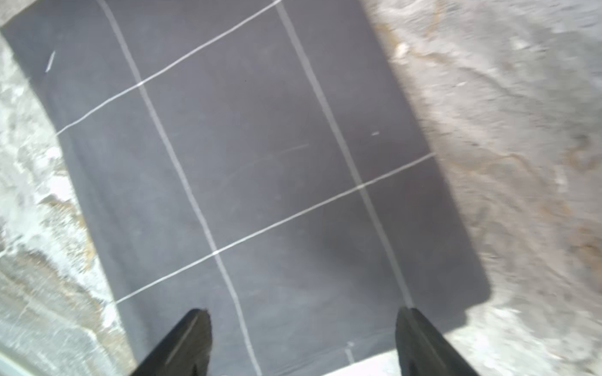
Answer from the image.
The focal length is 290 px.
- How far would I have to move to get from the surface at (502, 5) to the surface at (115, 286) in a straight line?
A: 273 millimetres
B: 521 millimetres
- A
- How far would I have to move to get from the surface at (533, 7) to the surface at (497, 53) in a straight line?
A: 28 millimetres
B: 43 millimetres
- A
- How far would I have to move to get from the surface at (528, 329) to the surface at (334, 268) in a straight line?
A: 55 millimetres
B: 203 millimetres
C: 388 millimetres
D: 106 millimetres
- D
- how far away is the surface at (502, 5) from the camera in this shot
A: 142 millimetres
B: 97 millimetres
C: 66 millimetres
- A
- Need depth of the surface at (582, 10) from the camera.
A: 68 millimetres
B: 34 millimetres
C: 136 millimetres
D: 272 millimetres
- C
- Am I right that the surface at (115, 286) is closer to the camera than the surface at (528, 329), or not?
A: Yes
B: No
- B
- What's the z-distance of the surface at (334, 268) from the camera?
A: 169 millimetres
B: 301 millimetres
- A
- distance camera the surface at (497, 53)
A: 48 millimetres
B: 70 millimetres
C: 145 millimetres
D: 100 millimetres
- C
